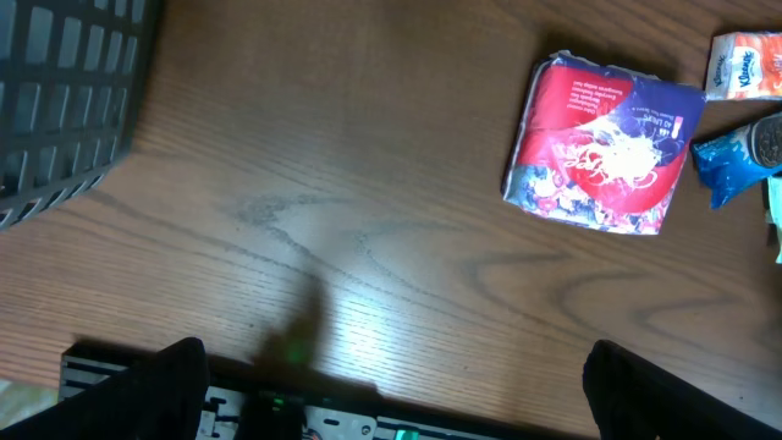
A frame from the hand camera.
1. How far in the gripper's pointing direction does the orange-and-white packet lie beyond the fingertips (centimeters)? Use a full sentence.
The orange-and-white packet lies ahead of the gripper tips, along the gripper axis, by 27.6 centimetres.
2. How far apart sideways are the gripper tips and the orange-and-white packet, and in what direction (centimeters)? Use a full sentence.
The arm's lateral step to align the jaws with the orange-and-white packet is 28.8 centimetres to the right.
